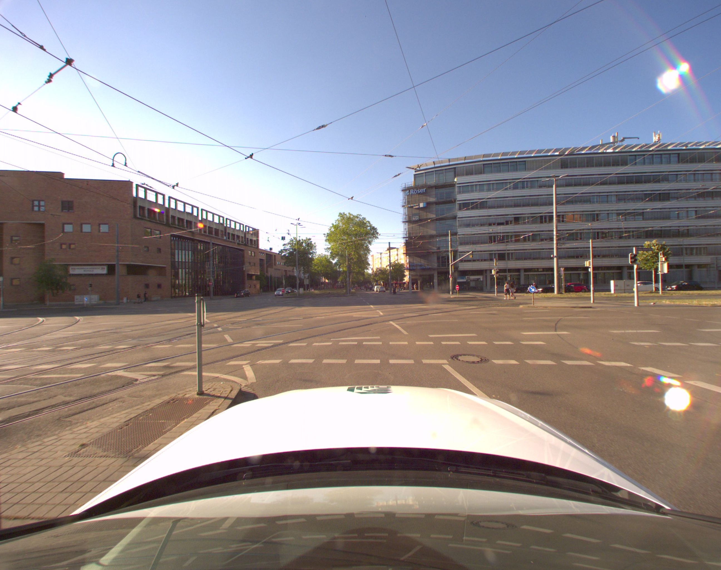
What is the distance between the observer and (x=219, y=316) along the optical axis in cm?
1640

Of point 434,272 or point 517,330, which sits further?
point 434,272

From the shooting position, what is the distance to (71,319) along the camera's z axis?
1663 cm

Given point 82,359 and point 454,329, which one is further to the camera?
point 454,329

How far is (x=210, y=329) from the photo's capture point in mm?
10978

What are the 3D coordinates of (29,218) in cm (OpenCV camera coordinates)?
(-5373, -1024, 4319)

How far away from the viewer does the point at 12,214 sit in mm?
42884

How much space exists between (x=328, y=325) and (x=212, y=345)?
4578mm

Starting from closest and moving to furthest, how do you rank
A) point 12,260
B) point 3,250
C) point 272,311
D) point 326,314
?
point 326,314
point 272,311
point 12,260
point 3,250

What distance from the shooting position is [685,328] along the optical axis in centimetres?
897

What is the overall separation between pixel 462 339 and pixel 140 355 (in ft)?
27.7

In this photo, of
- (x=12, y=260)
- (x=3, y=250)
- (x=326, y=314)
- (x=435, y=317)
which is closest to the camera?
(x=435, y=317)

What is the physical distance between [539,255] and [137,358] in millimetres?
56920

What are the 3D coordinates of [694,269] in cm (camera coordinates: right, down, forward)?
(5894, -241, 4828)

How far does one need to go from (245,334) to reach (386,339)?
5.10 meters

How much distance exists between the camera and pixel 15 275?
42.8 meters

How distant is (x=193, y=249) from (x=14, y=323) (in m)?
45.2

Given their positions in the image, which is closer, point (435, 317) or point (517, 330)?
point (517, 330)

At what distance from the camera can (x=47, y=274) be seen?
37895 millimetres

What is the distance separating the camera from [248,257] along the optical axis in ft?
258

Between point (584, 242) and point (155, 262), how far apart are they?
78.1 metres

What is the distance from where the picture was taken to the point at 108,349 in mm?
7585

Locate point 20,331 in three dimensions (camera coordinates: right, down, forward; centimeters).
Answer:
(-1484, 206, 1160)
